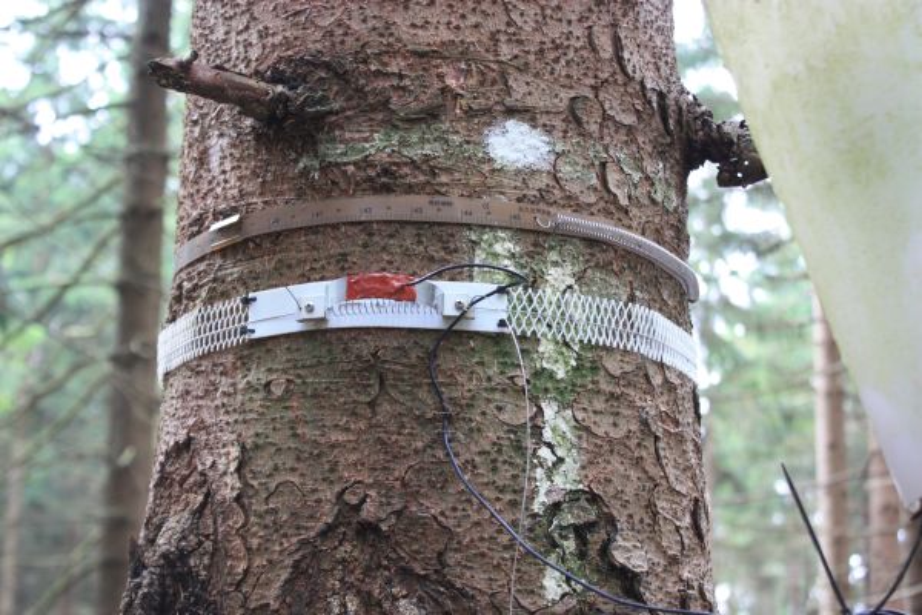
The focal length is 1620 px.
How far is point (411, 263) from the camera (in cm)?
107.9
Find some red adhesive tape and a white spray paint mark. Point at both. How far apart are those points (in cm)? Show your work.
Red adhesive tape: at (380, 286), depth ≈ 107.0 cm
White spray paint mark: at (518, 146), depth ≈ 111.1 cm
Gap in the image plane ≈ 13.4 cm
Depth gap = 111.1 - 107.0 = 4.1 cm
Total distance = √(gap in the image plane² + depth gap²) = √(13.4² + 4.1²) = 14.0 cm
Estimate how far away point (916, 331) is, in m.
0.89
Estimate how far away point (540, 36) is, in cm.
114.1
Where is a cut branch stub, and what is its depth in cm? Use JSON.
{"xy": [238, 91], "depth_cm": 108.3}
